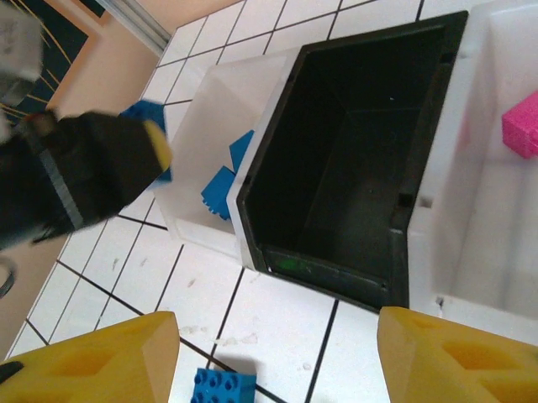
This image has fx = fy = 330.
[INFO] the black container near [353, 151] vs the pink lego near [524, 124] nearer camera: pink lego
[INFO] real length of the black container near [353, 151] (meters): 0.181
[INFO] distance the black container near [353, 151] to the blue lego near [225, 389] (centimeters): 21.6
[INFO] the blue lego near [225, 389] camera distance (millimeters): 246
